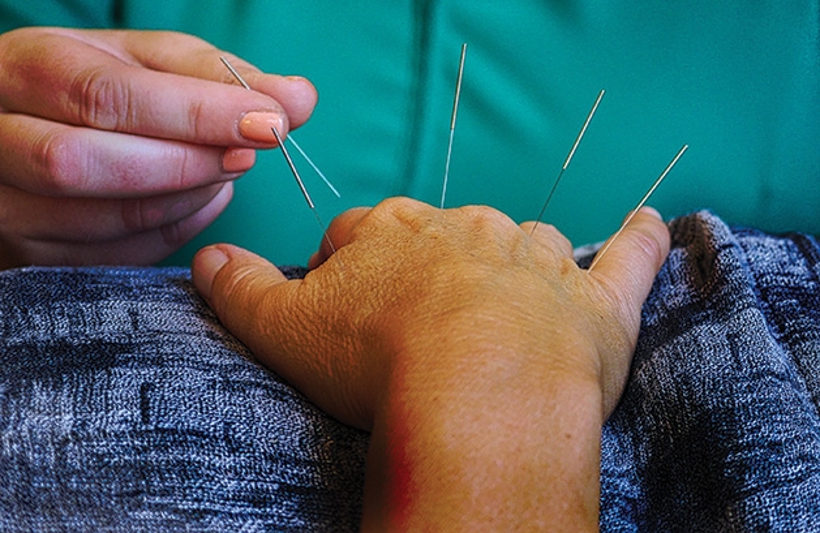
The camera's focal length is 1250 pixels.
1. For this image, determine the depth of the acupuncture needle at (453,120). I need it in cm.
35.6 centimetres
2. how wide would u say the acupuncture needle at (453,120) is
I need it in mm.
1 millimetre
